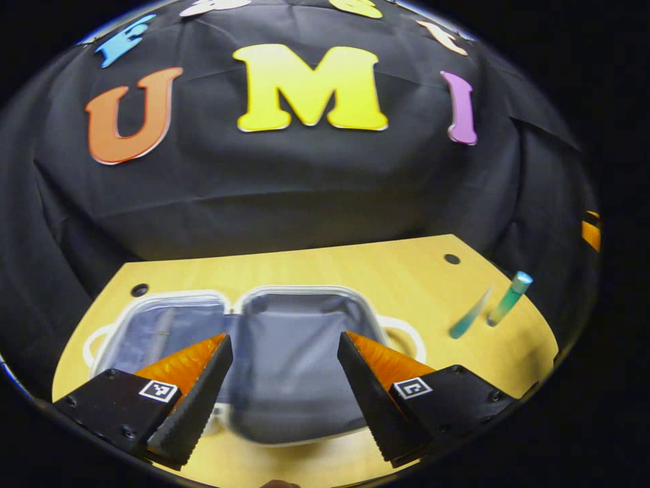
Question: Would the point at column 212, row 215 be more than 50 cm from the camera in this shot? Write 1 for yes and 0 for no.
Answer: 0

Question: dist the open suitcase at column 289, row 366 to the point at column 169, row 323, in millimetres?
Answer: 207 mm

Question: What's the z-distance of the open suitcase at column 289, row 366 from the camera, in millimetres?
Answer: 254 mm

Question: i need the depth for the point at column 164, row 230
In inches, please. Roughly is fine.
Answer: 16 in

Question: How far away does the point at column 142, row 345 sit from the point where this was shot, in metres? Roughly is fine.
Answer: 0.20 m

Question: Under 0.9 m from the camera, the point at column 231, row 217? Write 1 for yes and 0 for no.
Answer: 1

